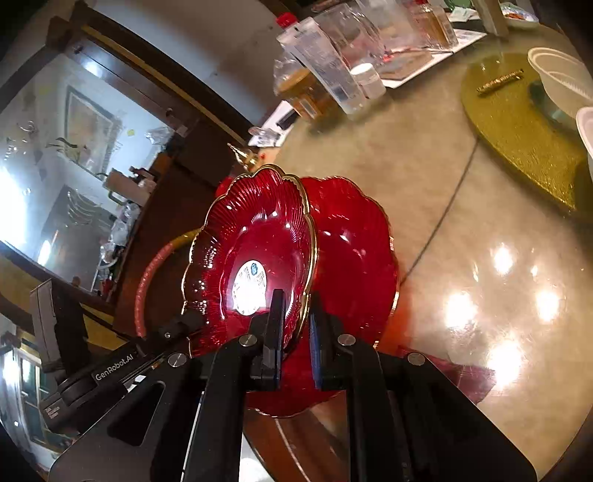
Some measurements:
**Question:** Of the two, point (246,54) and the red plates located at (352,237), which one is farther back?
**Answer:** point (246,54)

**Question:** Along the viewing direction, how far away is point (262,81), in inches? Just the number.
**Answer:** 53.2

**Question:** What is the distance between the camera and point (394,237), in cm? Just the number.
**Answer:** 20.3

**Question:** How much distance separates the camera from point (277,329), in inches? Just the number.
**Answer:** 3.5

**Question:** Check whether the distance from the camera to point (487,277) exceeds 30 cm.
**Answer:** Nope

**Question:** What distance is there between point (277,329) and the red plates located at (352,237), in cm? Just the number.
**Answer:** 8.9

